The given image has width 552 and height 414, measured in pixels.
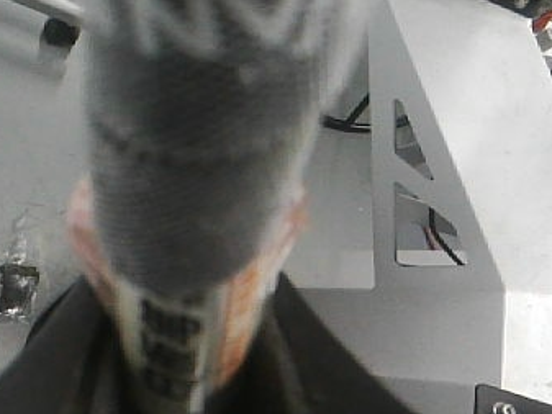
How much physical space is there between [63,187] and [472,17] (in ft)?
2.61

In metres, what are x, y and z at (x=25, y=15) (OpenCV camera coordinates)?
(-0.385, -0.294, 1.190)

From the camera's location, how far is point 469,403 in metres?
0.40

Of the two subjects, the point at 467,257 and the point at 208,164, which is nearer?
the point at 208,164

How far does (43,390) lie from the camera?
0.275 ft

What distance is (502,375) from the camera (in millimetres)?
529

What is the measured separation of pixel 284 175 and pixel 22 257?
3.583ft

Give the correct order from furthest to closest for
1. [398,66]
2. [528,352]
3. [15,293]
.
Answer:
[15,293] → [528,352] → [398,66]

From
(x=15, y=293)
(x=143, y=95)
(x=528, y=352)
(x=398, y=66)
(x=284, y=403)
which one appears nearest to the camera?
(x=143, y=95)

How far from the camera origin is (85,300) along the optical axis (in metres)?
0.10

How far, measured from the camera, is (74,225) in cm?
9.1

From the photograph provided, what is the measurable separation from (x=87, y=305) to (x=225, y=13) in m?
0.07

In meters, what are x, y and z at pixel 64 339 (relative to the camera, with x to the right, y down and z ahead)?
(-0.025, 0.016, 0.095)

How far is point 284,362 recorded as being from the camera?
91mm

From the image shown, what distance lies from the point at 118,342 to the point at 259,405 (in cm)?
1.9

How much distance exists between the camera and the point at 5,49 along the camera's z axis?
1.16m

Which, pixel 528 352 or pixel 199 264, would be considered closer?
pixel 199 264

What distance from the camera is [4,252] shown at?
1089 millimetres

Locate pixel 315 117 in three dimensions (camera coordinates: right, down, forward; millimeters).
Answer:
(3, -7, 64)

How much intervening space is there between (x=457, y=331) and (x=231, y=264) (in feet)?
1.69

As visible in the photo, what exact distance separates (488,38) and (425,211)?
4.96 inches

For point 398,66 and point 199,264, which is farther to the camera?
point 398,66

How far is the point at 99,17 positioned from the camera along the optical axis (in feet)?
0.16
